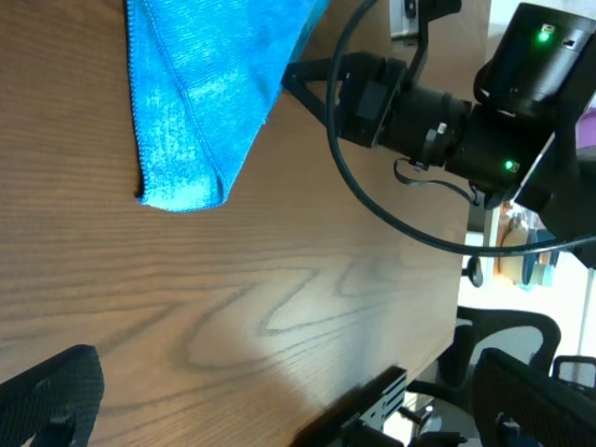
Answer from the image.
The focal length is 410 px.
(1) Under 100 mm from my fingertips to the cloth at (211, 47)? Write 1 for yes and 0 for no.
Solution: 0
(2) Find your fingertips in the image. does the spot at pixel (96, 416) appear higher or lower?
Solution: lower
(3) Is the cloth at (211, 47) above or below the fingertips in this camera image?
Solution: above
